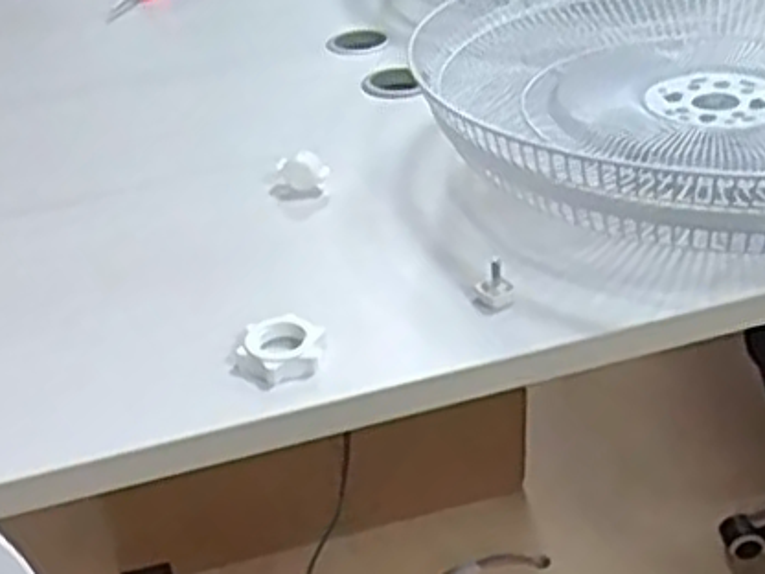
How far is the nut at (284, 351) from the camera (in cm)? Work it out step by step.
Opposite edges: (233, 350), (323, 350)
True span ~ 5.5 cm
Apparent span = 323 - 233 = 90 px
Focal length ~ 1060 px
Distance = focal length * true span / apparent span = 1060 * 5.5 / 90 = 64.8 cm
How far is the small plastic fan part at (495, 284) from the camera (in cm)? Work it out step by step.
Opposite edges: (495, 257), (495, 311)
True span ~ 3.5 cm
Apparent span = 311 - 257 = 54 px
Distance = focal length * true span / apparent span = 1060 * 3.5 / 54 = 68.7 cm
